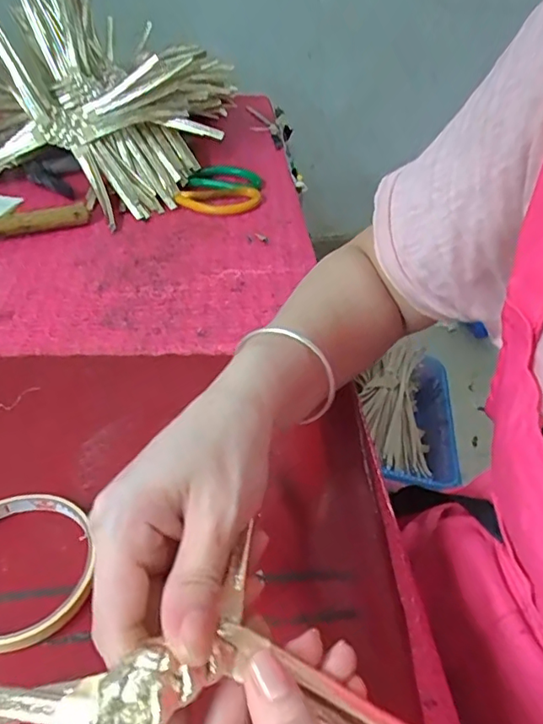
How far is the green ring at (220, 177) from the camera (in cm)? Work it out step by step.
Opposite edges: (189, 177), (262, 179)
Physical size ≈ 8.7 cm
Apparent size = √((262 − 189)² + (179 − 177)²) = 73 px
Focal length ≈ 570 px
Depth = focal length × physical size ÷ apparent size = 570 × 8.7 ÷ 73 = 67.9 cm
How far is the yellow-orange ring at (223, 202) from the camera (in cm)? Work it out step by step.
Opposite edges: (176, 203), (262, 198)
Physical size ≈ 9.7 cm
Apparent size = √((262 − 176)² + (203 − 198)²) = 86 px
Depth = focal length × physical size ÷ apparent size = 570 × 9.7 ÷ 86 = 64.3 cm
